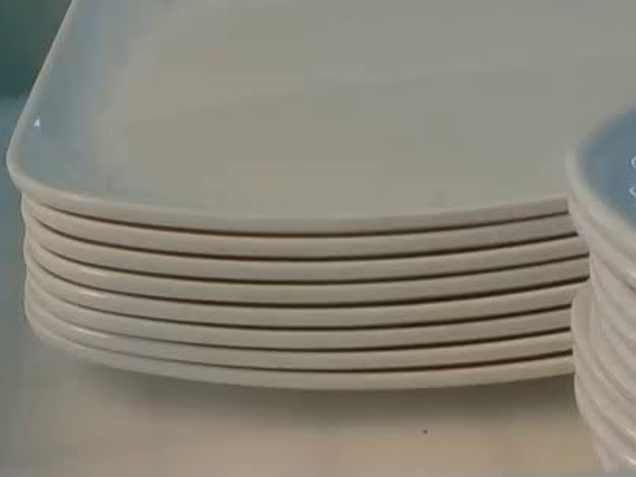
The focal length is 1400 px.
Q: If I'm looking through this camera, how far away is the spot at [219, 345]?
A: 38.4 centimetres
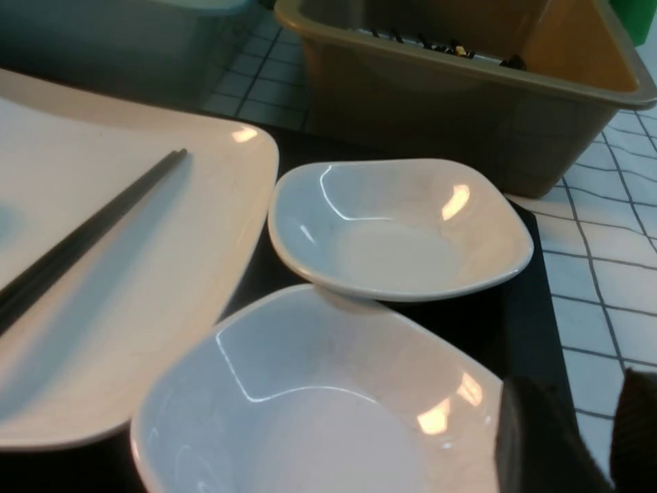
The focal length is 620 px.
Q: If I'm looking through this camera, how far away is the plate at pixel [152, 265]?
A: 32.2 centimetres
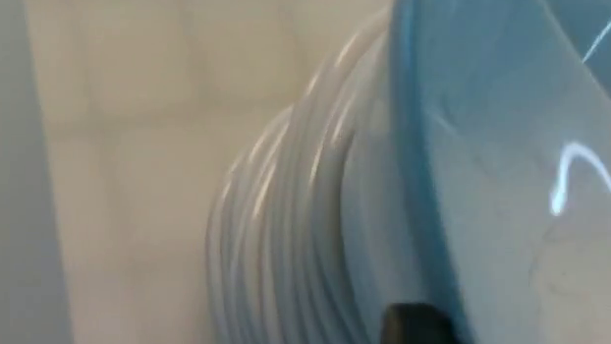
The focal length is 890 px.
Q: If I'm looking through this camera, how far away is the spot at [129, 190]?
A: 28.1 centimetres
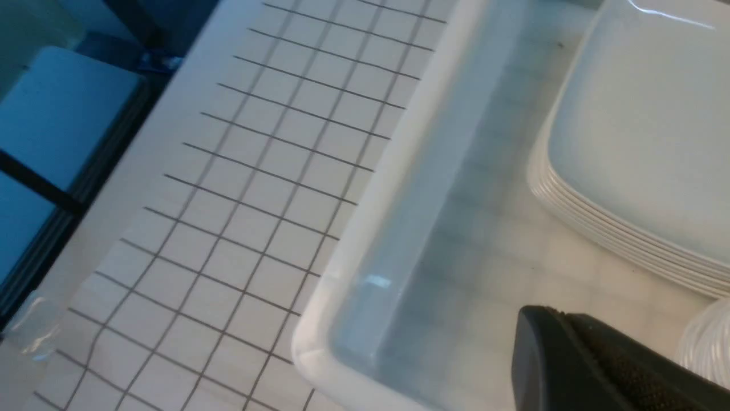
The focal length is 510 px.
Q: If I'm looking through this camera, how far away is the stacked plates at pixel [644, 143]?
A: 43.6 centimetres
